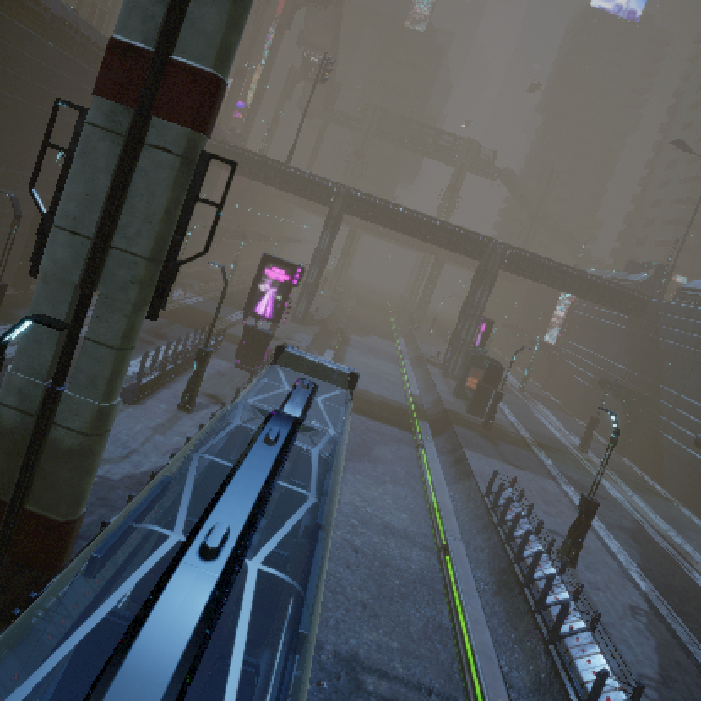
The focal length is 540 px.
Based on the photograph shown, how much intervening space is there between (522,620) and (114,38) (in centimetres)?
1777

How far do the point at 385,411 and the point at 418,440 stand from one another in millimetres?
4270

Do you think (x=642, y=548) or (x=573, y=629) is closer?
(x=573, y=629)

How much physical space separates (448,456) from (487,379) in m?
8.12

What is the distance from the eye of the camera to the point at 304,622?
19.5 ft

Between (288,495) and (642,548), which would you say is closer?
(288,495)

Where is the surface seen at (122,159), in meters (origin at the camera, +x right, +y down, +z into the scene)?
(-4.16, -3.52, 9.54)

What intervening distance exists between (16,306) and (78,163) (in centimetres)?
1886

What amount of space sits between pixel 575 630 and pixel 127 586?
13.9m

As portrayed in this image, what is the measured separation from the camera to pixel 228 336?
33.6m

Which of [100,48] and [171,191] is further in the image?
[100,48]

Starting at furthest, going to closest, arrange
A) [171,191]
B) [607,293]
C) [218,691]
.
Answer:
1. [607,293]
2. [171,191]
3. [218,691]

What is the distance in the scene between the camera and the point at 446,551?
785 inches

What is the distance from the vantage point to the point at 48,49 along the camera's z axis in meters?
22.9

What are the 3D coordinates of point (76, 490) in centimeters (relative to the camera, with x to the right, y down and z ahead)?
(-531, 263, 1104)

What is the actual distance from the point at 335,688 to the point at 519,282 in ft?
237

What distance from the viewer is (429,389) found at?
4176 centimetres

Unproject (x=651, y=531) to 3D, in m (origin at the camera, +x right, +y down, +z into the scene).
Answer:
(14.36, 8.38, 26.92)

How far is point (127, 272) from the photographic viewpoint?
10074 mm

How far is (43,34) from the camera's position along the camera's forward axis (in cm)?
2281

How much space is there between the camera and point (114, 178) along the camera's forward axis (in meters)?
9.69

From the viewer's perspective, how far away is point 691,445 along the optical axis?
1337 inches

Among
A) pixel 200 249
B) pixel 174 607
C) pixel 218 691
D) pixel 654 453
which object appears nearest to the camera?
pixel 174 607
